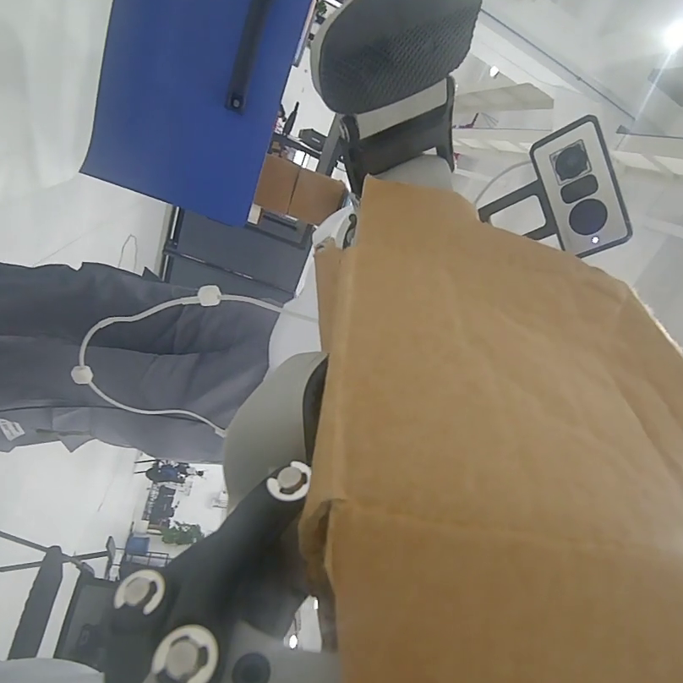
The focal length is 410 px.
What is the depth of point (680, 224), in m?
4.656
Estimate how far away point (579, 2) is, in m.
4.387
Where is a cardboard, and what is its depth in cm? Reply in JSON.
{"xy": [300, 193], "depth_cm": 68.6}
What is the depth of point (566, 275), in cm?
11.0
